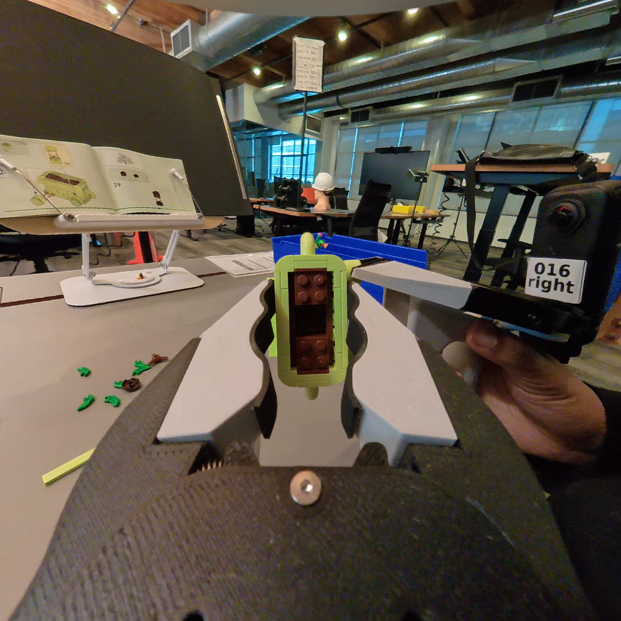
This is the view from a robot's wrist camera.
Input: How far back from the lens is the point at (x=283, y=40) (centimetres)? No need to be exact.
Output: 439cm
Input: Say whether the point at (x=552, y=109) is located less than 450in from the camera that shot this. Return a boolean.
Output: true
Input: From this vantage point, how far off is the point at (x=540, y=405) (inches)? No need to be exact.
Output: 7in
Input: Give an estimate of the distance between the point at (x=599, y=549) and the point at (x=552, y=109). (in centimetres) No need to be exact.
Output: 731cm
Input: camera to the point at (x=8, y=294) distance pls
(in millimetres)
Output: 442mm
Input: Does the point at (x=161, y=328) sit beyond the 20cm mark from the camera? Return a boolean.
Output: true
